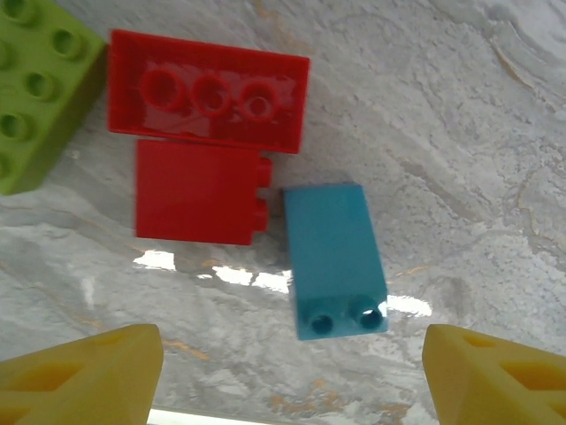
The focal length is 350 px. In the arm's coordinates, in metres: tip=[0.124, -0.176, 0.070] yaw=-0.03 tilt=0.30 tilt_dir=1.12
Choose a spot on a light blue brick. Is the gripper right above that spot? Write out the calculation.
Light blue brick: at (339, 292)
Going straight down, the gripper lands at: (274, 270)
Gap right in the image ≈ 0.018 m
Gap up in the image ≈ 0.006 m (measured parallel to the ground, though from here the point appears below the landing spot)
Image right, in the arm's axes = (cos(yaw), sin(yaw)) = (cos(-0.03), sin(-0.03)) = (1.000, -0.030)
Image up, in the arm's axes = (-sin(yaw), cos(yaw)) = (0.030, 1.000)
Move = gap right × image right + gap up × image up = 0.018 × (1.000, -0.030) + 0.006 × (0.030, 1.000) = (0.018, 0.005) m
Goal = tip + move = (0.124, -0.176) + (0.018, 0.005) = (0.142, -0.171) m
Distance to move = √(0.018² + 0.005²) = 0.019 m
Lined up (within 0.02 m)? 0.019 < 0.02, so yes
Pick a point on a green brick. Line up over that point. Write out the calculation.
Green brick: at (51, 57)
Going straight down, the gripper lands at: (274, 270)
Gap right in the image ≈ -0.072 m
Gap up in the image ≈ 0.082 m
Image right, in the arm's axes = (cos(yaw), sin(yaw)) = (cos(-0.03), sin(-0.03)) = (1.000, -0.030)
Image up, in the arm's axes = (-sin(yaw), cos(yaw)) = (0.030, 1.000)
Move = gap right × image right + gap up × image up = -0.072 × (1.000, -0.030) + 0.082 × (0.030, 1.000) = (-0.070, 0.084) m
Goal = tip + move = (0.124, -0.176) + (-0.070, 0.084) = (0.054, -0.092) m
Distance to move = √((-0.070)² + 0.084²) = 0.109 m
Lined up before the move (within 0.02 m)? 0.109 ≥ 0.02, so no
